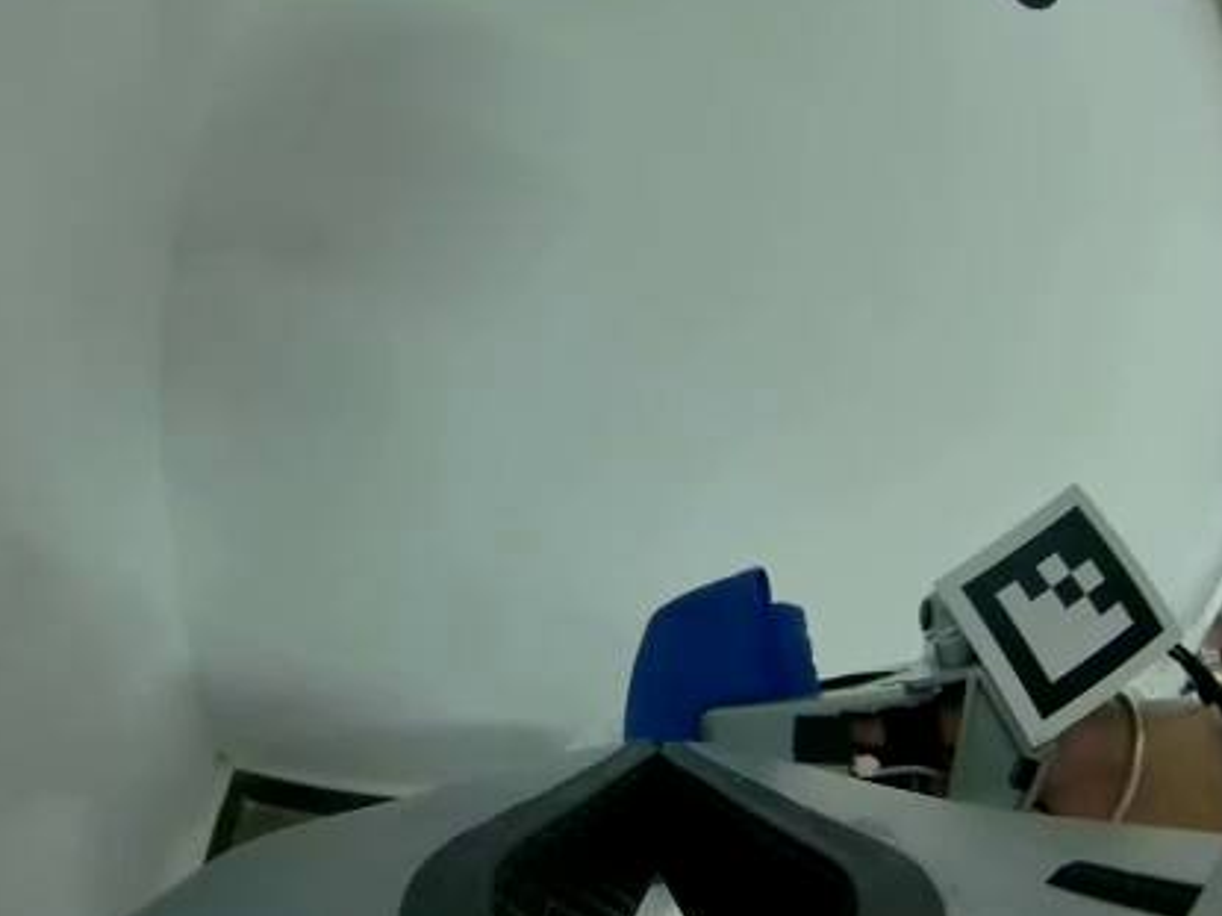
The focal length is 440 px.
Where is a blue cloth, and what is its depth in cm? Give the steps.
Position in the image: (717, 661)
Edges: (628, 689), (805, 623)
Span in pixels = sqrt((805 - 628)**2 + (689 - 623)**2) = 189 px
True span ~ 10.3 cm
Depth = focal length * true span / span in pixels = 440 * 10.3 / 189 = 24.0 cm
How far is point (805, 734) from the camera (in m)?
0.166
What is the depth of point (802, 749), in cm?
16.6
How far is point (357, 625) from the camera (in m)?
0.431
